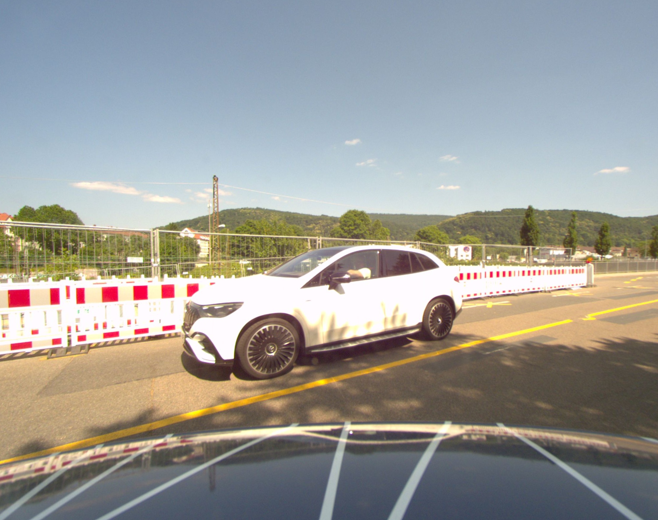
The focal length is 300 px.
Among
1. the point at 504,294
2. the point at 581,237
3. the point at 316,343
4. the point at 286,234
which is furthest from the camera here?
the point at 581,237

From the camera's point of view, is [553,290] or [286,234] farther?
[286,234]

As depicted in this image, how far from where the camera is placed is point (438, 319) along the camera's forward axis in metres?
4.92

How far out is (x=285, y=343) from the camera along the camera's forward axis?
11.8ft

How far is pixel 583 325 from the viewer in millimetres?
6637

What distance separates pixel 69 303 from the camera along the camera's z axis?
492cm

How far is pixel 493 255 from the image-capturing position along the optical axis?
1105cm

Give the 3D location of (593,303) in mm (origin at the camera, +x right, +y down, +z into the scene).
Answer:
(9186, 1496, 9611)

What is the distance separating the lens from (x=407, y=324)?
4559 mm

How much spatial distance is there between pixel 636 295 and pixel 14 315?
18.4 metres

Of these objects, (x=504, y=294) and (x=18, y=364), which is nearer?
(x=18, y=364)

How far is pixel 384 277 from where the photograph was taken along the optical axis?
4930 mm

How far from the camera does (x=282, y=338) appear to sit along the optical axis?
356cm

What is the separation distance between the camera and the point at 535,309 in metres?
8.61

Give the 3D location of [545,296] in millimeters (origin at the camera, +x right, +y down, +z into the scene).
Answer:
(8853, 1505, 11476)

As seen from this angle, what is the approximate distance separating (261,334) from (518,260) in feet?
40.1

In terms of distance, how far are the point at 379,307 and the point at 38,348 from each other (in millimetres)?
5202

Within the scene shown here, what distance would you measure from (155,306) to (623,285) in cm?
2224

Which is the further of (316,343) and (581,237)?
(581,237)

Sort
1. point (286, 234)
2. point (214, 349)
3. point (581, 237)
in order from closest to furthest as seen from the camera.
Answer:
point (214, 349) < point (286, 234) < point (581, 237)

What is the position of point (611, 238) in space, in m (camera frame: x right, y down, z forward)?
(30.83, -2.35, 30.38)

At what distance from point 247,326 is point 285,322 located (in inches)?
17.7

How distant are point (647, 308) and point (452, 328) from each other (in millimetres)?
8635
